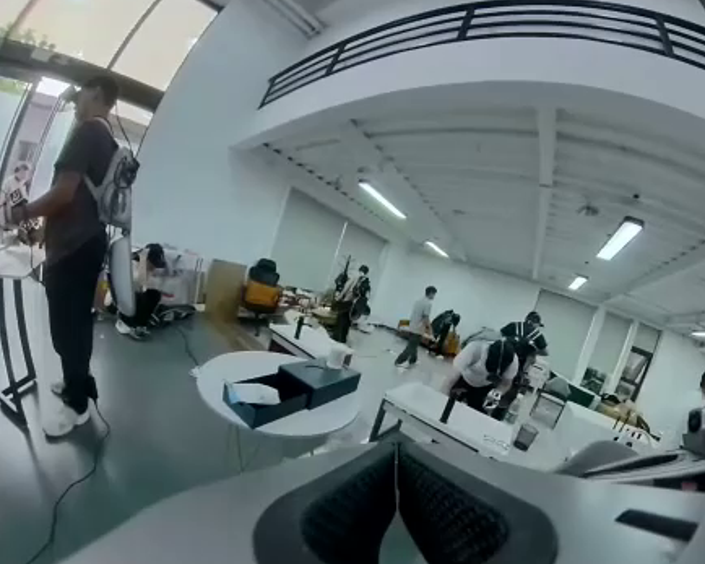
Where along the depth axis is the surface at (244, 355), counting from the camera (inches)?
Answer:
35.4 inches
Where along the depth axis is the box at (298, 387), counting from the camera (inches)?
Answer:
26.2 inches
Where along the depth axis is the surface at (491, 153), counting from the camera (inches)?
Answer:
88.5 inches
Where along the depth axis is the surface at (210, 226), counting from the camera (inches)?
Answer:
148.7 inches
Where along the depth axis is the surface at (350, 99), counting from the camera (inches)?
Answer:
76.6 inches
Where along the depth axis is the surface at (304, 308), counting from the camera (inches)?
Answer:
211.9 inches
